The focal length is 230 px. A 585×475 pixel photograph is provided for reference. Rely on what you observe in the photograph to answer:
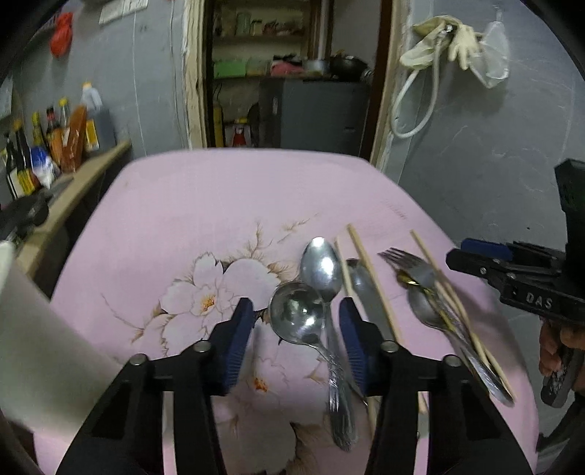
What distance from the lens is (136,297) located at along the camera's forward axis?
0.507ft

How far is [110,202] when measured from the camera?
9.45 inches

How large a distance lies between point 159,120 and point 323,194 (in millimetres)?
616

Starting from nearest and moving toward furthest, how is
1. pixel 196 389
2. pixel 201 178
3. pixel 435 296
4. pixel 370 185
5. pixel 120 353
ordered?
1. pixel 196 389
2. pixel 120 353
3. pixel 435 296
4. pixel 201 178
5. pixel 370 185

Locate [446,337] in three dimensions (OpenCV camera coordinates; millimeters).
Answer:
(125, 74, 142)

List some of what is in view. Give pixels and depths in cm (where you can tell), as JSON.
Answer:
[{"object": "pink flowered tablecloth", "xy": [219, 205], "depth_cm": 24.6}, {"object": "oval spoon", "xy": [322, 267], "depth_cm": 18.1}, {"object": "round-bowled spoon", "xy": [296, 316], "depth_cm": 14.7}, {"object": "white utensil holder", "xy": [29, 329]}]

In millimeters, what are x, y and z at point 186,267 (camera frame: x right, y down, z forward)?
(-95, 19, 182)

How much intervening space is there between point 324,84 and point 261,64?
38.11 inches

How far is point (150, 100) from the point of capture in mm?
471

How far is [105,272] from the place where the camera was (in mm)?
165

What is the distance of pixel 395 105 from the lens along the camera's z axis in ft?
1.87

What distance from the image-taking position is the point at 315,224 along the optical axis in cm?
23.6

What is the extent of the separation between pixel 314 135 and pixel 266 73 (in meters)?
0.94

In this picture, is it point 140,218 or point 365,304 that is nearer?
point 365,304

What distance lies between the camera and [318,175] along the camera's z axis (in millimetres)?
315

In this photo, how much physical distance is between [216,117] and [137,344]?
163.3 centimetres

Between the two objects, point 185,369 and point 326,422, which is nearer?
point 185,369

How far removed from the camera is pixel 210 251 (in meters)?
0.20
